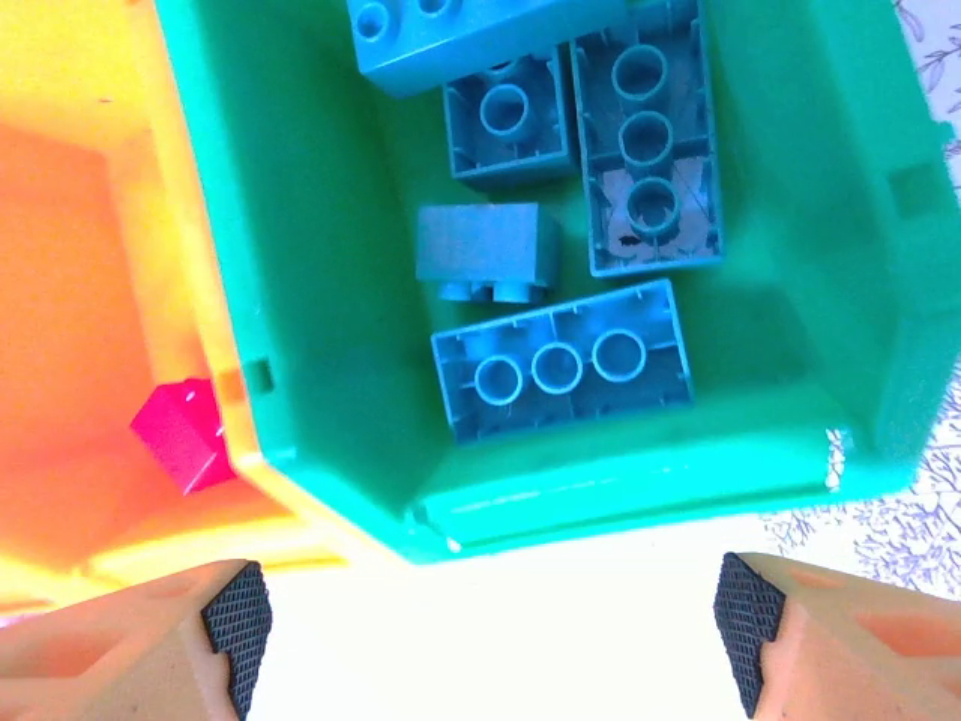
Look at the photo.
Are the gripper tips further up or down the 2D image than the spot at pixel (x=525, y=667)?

Up.

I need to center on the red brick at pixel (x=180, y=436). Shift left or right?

Left.

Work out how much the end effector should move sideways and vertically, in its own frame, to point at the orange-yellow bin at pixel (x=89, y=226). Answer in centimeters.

Left by 14.7 centimeters / up by 2.6 centimeters.

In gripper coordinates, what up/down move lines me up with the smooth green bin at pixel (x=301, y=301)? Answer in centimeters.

Up by 3.1 centimeters.

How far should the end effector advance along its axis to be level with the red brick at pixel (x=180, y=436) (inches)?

3.4 inches.

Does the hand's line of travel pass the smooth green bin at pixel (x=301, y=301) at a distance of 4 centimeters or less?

No.

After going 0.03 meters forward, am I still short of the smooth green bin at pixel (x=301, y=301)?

Yes.

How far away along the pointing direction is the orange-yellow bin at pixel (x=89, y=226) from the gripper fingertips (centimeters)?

14.9 centimeters.

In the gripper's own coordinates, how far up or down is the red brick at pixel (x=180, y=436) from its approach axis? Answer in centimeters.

Down by 2.8 centimeters.

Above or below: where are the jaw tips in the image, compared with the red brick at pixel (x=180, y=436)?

Below.

